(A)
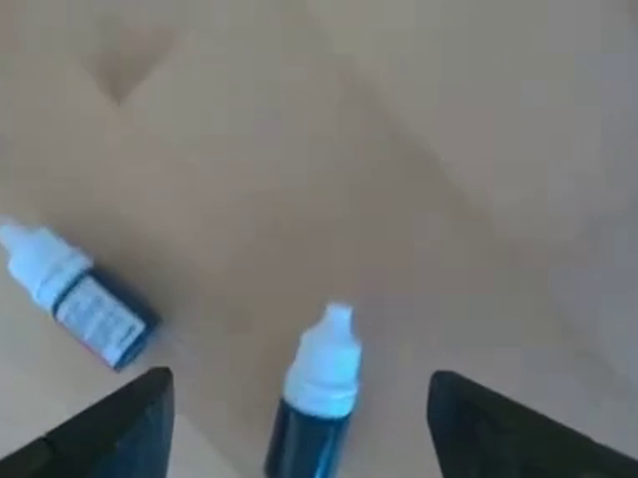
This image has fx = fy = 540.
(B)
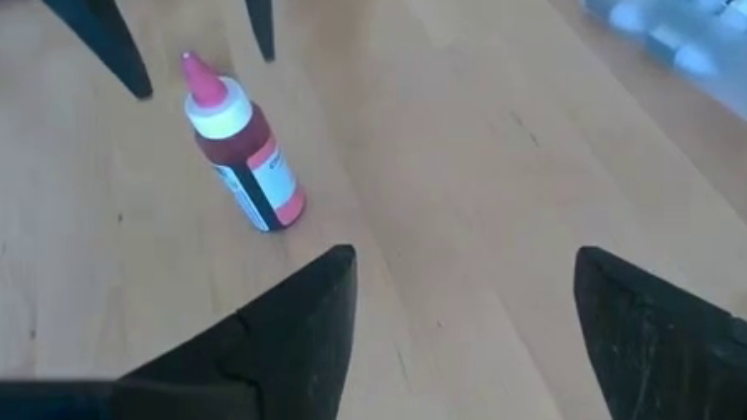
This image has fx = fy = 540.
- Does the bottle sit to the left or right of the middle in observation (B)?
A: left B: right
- A
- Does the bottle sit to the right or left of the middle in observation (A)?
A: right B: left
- B
